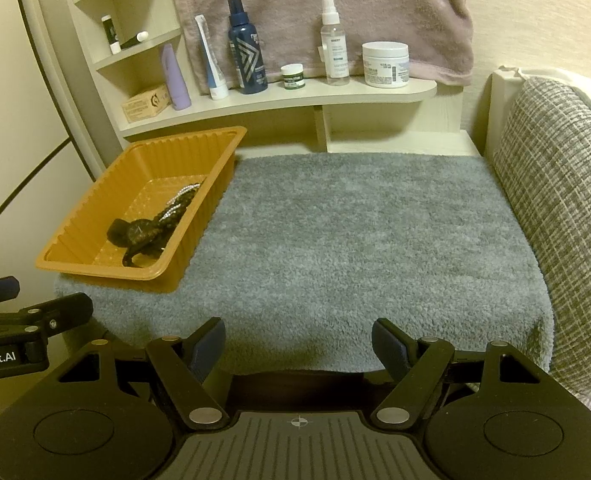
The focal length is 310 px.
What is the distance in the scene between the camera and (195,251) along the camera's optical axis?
1.177 ft

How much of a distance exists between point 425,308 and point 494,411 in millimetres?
225

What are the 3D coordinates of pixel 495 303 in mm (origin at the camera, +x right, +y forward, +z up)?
(184, 247, -58)

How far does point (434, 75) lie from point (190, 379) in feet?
1.63

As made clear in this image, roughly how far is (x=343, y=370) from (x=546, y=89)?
1.307 feet

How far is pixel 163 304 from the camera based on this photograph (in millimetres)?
311

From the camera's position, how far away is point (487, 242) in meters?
0.30

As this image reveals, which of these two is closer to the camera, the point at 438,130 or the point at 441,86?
the point at 441,86

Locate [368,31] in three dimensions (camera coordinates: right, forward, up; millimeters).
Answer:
(105, 385, 304)

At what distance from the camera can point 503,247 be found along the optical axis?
0.29 metres

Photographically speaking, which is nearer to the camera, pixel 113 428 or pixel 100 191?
pixel 113 428

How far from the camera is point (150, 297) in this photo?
0.32 m

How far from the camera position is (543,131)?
267mm

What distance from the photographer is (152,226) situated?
36.8 centimetres

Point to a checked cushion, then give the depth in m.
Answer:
[568, 207], 0.230 m

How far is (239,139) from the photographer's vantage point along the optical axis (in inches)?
16.18

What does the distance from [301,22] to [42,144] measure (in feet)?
1.72

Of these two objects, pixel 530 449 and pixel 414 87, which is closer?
pixel 530 449
